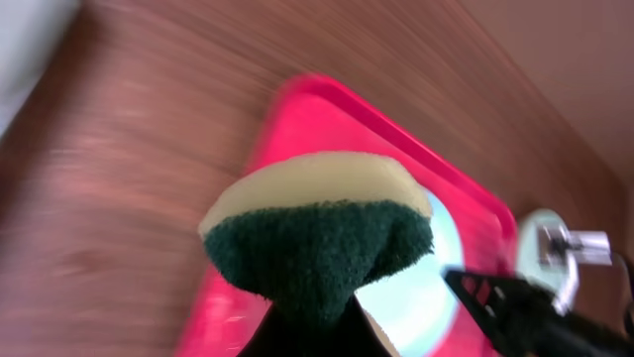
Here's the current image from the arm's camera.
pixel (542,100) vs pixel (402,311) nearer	pixel (402,311)
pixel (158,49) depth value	23 cm
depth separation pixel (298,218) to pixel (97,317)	14 cm
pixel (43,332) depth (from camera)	19 cm
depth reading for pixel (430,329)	36 cm
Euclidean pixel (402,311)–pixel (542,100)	45 cm
